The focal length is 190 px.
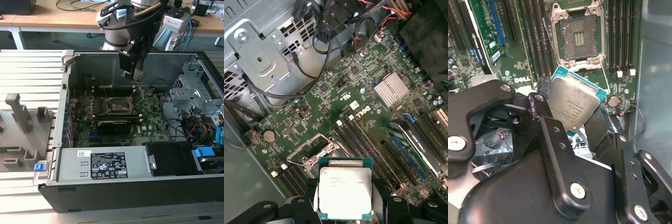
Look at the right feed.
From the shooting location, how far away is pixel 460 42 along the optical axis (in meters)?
0.27

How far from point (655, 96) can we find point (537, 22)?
0.20 metres

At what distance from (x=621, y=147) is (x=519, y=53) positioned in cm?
23.2

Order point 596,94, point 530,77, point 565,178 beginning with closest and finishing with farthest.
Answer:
point 565,178
point 596,94
point 530,77

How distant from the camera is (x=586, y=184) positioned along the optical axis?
0.219 feet

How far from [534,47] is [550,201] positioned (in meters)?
0.26

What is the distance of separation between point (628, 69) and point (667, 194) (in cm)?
23.2

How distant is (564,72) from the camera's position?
13.5 centimetres

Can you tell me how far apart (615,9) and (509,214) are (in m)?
0.29

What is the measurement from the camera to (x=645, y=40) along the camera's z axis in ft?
0.88

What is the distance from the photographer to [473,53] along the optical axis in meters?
0.27

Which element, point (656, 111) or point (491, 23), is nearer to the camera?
point (491, 23)

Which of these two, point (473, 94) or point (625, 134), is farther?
point (625, 134)

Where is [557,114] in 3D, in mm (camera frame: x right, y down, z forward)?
(-2, 2, 149)

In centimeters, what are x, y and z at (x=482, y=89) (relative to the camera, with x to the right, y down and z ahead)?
(-3.9, -1.1, 9.3)

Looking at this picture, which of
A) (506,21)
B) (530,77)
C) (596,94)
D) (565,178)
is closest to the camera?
(565,178)

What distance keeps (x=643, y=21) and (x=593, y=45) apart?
0.250 feet

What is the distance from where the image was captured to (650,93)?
276 mm

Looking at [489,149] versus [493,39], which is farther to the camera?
[489,149]

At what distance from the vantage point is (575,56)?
0.944 ft

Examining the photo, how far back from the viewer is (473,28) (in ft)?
0.67

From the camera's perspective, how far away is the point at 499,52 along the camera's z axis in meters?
0.26

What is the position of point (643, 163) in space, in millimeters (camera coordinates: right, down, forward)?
(49, 31, 109)
